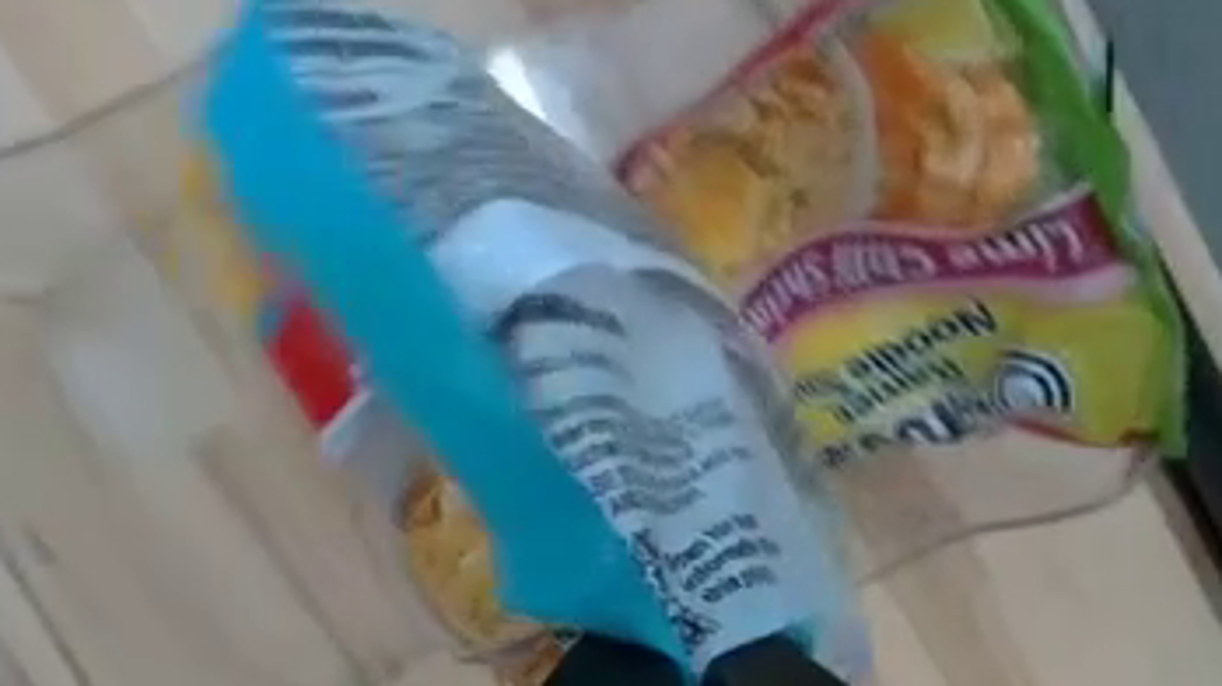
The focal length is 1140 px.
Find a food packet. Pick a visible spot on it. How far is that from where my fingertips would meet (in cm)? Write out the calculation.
Where the fingertips would meet: at (680, 630), depth ≈ 10.9 cm
Food packet: at (887, 183), depth ≈ 24.0 cm
Ahead = object depth - fingertip depth = 24.0 - 10.9 = 13.1 cm
Right of the fingertips ≈ 5.6 cm
Down from the fingertips ≈ -7.2 cm
Distance = √(ahead² + right² + down²) = √(13.1² + 5.6² + (-7.2)²) = 16.0 cm
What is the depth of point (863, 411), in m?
0.283
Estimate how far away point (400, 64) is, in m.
0.110
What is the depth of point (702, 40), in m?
0.330
